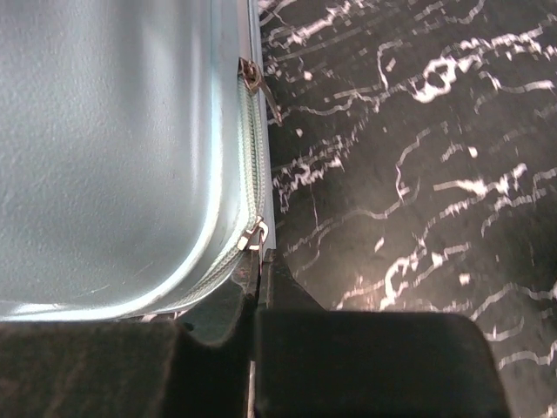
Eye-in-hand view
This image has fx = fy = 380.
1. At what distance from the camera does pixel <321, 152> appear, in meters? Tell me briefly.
Pixel <321, 152> is at a depth of 0.282 meters.
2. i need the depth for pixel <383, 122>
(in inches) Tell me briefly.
The depth of pixel <383, 122> is 11.1 inches.
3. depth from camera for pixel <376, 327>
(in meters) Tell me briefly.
The z-distance from the camera to pixel <376, 327> is 0.033 meters.
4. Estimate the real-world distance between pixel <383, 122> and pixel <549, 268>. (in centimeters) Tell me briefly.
A straight line from pixel <383, 122> to pixel <549, 268> would be 14.9 centimeters long.
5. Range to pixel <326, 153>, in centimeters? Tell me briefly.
Pixel <326, 153> appears at a camera distance of 28.1 centimeters.
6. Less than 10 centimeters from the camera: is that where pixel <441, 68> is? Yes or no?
No.
